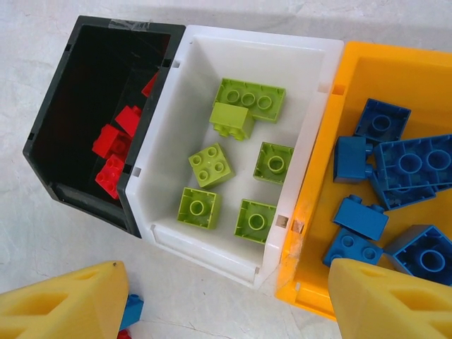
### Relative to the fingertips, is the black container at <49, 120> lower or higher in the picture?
In the picture, the black container at <49, 120> appears higher than the fingertips.

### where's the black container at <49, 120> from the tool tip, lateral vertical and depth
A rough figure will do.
Looks like 16 cm to the left, 0 cm up and 18 cm forward.

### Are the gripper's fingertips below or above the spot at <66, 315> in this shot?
In the shot, the gripper's fingertips are above the spot at <66, 315>.

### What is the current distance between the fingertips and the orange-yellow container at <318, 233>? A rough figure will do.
My estimate: 16 cm.

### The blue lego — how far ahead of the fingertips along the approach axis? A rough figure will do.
10 cm ahead.

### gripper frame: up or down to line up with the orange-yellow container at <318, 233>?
In the end effector's frame, the vertical direction toward the orange-yellow container at <318, 233> is down.

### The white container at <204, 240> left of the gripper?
yep

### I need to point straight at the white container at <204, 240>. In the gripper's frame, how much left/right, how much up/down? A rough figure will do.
In the gripper's frame, pointing the fingers straight at the white container at <204, 240> calls for a shift of 2 cm to the left and 8 cm down.

